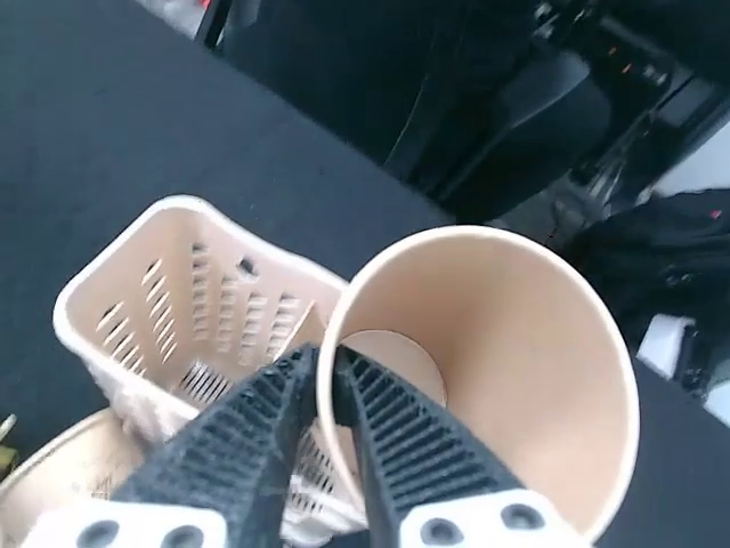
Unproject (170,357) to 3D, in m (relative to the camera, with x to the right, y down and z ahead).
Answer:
(-0.117, 0.047, 0.294)

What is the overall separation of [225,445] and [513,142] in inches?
33.42

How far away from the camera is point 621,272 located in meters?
1.31

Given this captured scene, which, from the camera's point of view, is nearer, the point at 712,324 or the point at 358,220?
the point at 358,220

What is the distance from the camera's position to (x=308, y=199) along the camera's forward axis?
41.2cm

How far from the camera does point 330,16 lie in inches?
26.43

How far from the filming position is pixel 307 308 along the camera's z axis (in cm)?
23.4

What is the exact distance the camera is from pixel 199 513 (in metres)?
0.08

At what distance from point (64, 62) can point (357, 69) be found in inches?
15.25

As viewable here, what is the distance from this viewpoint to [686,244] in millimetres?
1180

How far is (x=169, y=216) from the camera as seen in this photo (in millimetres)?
220

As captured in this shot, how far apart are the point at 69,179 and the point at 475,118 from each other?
59.3cm

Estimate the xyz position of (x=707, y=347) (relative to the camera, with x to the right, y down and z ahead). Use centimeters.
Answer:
(74.6, 16.5, 116.1)

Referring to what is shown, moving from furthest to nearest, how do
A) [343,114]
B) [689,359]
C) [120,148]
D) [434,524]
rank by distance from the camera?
[689,359] > [343,114] > [120,148] > [434,524]

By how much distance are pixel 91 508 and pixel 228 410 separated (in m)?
0.03

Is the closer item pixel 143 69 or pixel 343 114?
pixel 143 69

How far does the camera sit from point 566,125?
0.87m
